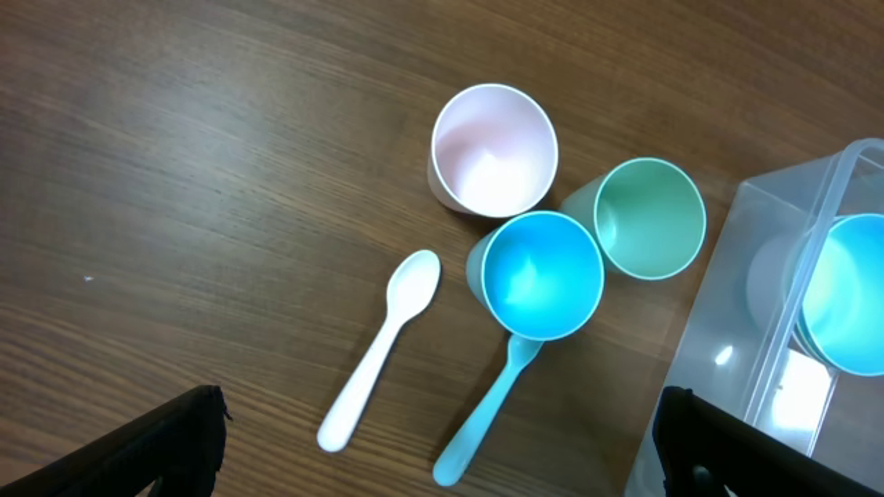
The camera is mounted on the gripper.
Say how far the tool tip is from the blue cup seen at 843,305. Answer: 43.9 cm
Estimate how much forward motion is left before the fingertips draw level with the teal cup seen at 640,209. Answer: 24.3 cm
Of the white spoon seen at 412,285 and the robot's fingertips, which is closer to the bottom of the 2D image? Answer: the robot's fingertips
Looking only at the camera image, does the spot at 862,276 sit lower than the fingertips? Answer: no
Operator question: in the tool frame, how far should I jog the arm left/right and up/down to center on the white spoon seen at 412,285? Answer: left: 2.2 cm; down: 9.5 cm
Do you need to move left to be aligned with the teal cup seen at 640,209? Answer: no
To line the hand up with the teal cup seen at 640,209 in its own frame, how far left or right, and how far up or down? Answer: right: 14.8 cm; down: 4.8 cm
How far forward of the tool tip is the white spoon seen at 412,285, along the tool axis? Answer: 21.1 cm
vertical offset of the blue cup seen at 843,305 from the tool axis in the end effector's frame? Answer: down: 13.5 cm
